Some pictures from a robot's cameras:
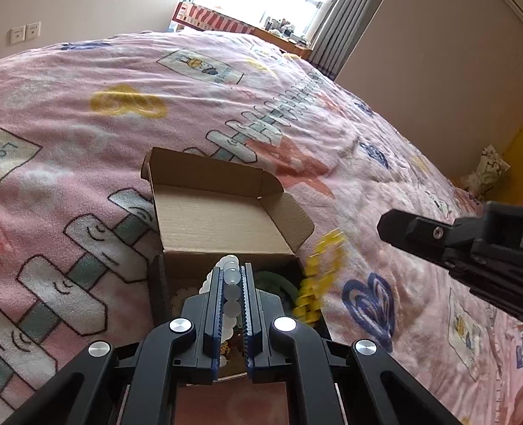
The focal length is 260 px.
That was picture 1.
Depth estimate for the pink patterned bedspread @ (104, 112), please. Roughly 29.7 centimeters
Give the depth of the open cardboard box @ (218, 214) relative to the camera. Roughly 27.1 centimeters
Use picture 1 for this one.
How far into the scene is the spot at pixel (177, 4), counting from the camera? Roughly 156.2 centimeters
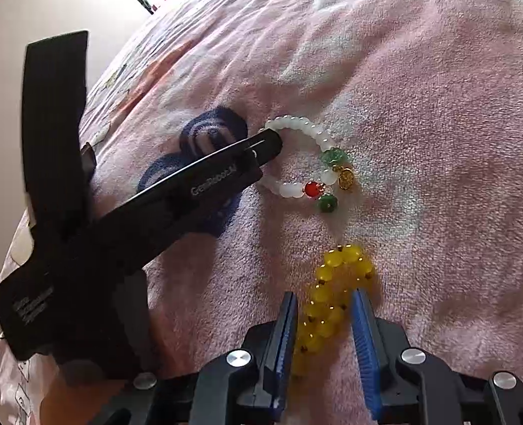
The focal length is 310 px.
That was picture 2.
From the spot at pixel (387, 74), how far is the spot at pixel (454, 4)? Roughly 8.3 centimeters
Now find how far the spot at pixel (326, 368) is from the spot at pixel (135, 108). Roughly 38.0 centimeters
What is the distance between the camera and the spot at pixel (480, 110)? Roughly 10.3 centimeters
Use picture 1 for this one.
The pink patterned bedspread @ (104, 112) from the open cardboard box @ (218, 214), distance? Roughly 22.5 centimeters
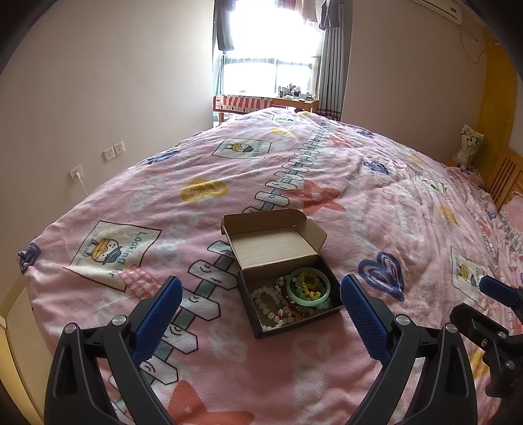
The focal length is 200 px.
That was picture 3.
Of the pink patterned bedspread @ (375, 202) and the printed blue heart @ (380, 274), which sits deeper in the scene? The pink patterned bedspread
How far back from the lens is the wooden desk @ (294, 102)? Roughly 176.9 centimeters
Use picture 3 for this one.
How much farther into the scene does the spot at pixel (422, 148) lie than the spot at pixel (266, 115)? Roughly 27.4 centimeters
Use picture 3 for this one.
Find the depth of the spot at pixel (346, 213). Roughly 46.7 centimeters
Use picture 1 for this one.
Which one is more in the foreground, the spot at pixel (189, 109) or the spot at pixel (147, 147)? The spot at pixel (147, 147)
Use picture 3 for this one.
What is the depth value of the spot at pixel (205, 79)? Roughly 163.3 centimeters
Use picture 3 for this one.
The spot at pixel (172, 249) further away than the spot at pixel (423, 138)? No
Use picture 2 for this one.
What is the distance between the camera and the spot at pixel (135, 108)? Roughly 36.9 centimeters
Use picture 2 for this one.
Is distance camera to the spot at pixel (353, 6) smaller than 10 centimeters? No
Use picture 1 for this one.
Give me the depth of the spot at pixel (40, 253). Roughly 15.6 centimeters
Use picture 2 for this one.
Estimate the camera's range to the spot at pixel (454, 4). Roughly 13.6 centimeters
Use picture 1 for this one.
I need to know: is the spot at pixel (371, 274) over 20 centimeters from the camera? Yes
